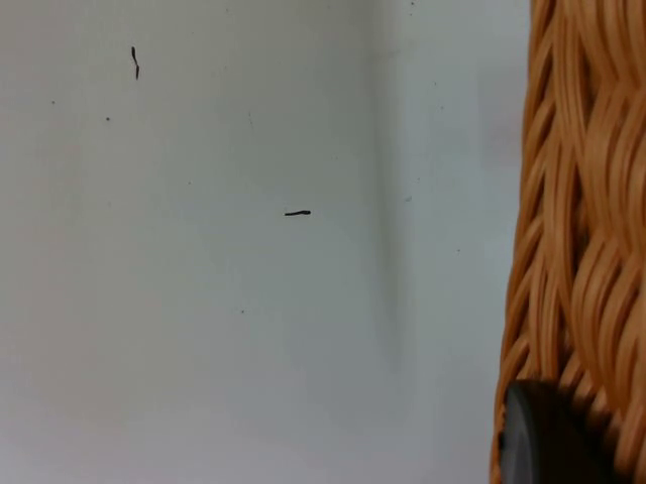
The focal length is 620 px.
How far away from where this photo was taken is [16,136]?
0.826ft

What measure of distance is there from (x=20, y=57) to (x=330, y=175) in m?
0.15

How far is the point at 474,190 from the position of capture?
368 mm

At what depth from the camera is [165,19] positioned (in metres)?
0.27

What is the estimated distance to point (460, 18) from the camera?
350 mm

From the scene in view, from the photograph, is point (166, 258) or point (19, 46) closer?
point (19, 46)

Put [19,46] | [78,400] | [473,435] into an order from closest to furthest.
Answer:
[19,46] < [78,400] < [473,435]

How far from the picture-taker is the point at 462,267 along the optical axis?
0.37m

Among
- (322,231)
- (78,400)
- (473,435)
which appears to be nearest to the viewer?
(78,400)

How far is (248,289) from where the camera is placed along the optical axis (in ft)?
1.01

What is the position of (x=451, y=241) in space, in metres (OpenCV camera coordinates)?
(0.073, -0.007, 0.364)

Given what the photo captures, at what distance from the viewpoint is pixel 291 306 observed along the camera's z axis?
1.046 feet

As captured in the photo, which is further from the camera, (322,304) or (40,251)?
(322,304)

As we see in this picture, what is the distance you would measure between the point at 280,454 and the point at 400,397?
78 mm

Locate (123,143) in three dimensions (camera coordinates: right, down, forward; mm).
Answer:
(-89, -48, 271)

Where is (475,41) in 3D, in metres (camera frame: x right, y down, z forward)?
(0.085, -0.121, 0.356)

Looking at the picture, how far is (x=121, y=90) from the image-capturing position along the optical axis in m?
0.27

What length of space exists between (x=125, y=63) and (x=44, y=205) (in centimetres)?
7.0

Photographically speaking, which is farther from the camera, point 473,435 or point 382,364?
point 473,435

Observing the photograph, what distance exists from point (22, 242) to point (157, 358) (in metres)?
0.08

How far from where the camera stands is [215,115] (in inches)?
11.38

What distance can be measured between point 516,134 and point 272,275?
7.00 inches

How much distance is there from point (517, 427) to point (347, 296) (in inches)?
8.58
